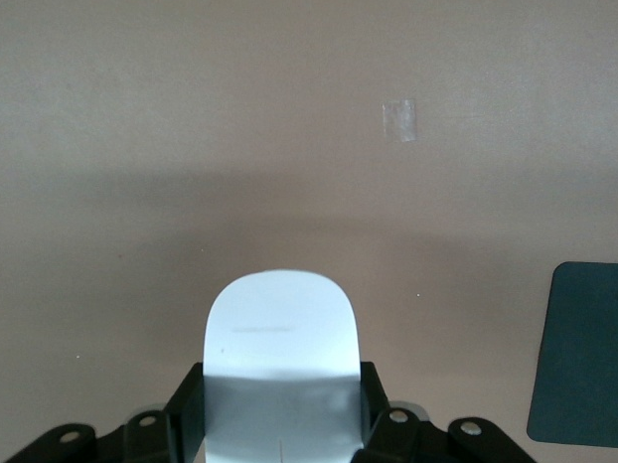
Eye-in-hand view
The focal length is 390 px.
How far is the surface at (220, 326) located from the surface at (411, 119)?
Answer: around 212 millimeters
From where this photo was taken, how far away is the surface at (411, 119)?
Answer: around 283 millimeters
Which has the larger depth value, the surface at (220, 326) or the surface at (93, 237)?
Answer: the surface at (93, 237)
How far from the camera would you say the surface at (296, 185) is?
Answer: around 300 millimeters
How far off is the surface at (322, 262) from whoever took this picture?
Answer: around 312 millimeters
Kindly provide the distance between the surface at (93, 237) and the surface at (296, 185).
Answer: around 179 millimeters
